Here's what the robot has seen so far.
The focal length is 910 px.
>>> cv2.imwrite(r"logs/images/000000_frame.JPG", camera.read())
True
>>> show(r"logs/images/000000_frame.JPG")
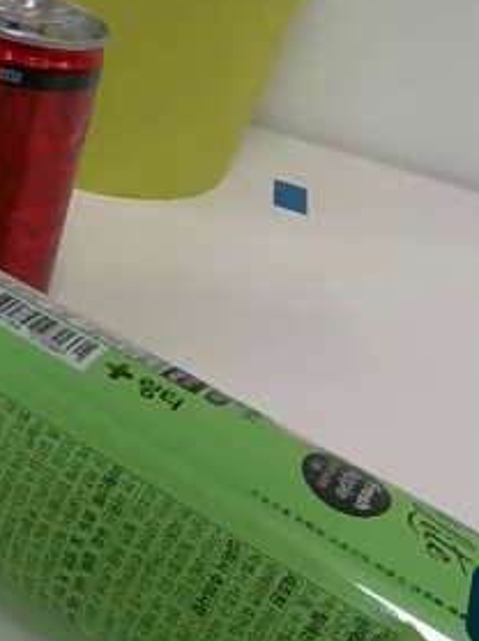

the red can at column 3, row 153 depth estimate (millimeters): 259
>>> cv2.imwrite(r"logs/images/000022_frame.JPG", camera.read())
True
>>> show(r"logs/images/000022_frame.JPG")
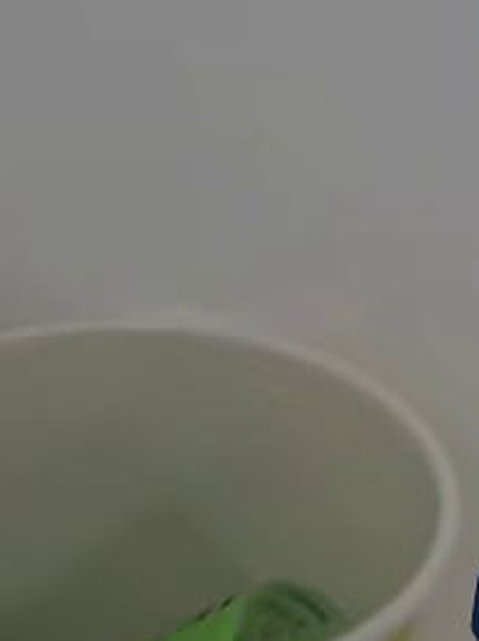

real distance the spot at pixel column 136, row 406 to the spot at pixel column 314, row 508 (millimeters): 85
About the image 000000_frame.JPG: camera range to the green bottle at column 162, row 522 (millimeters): 177
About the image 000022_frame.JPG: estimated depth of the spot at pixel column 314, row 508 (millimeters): 355
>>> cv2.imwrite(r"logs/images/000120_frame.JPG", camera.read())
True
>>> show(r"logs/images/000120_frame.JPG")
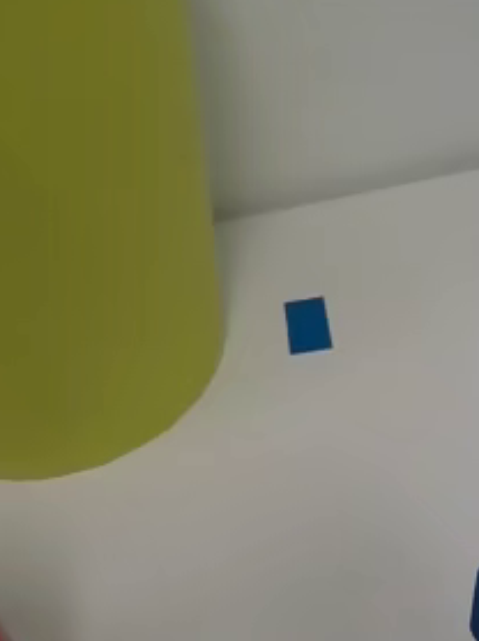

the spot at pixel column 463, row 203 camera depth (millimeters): 471
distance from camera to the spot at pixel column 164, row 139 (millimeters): 318
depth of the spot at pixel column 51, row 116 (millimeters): 273
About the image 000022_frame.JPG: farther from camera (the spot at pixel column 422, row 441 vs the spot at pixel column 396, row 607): spot at pixel column 422, row 441
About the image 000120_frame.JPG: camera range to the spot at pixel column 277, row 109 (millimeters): 471
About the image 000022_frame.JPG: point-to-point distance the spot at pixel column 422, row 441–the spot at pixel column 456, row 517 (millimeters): 42
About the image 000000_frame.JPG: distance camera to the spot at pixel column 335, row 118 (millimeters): 585
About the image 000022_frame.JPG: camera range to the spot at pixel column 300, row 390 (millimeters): 358
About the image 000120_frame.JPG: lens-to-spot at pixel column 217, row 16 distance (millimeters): 439
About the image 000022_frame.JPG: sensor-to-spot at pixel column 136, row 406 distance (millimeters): 381
